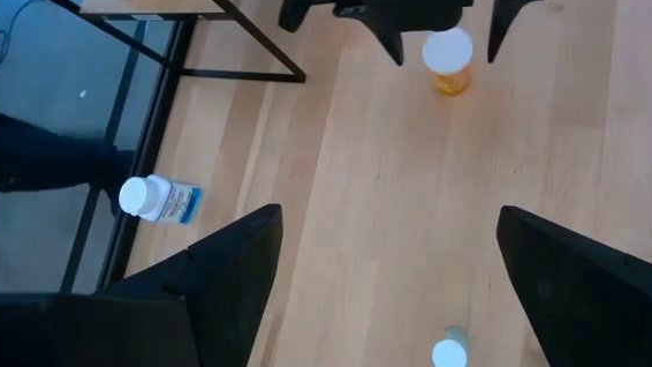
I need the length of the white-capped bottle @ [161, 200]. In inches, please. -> 3.5 inches
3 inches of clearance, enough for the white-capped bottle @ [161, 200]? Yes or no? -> yes
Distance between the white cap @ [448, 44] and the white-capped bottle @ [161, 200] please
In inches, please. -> 13.7 inches
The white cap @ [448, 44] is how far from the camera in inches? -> 13.4 inches
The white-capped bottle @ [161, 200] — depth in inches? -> 16.4 inches
